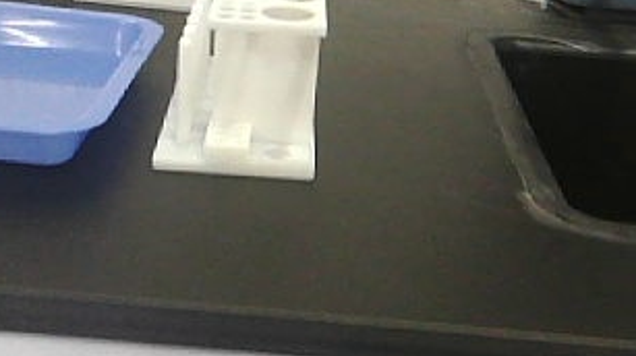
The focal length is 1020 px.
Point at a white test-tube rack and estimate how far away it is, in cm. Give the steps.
Position in the image: (255, 27)
Opposite edges: (179, 54), (317, 66)
Size in the image = √((317 - 179)² + (66 - 54)²) = 139 px
Real size ≈ 8.5 cm
Depth = focal length · real size / size in the image = 1020 · 8.5 / 139 = 62.4 cm
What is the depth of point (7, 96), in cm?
70.6
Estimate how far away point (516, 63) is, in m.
0.97
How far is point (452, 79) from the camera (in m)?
0.84
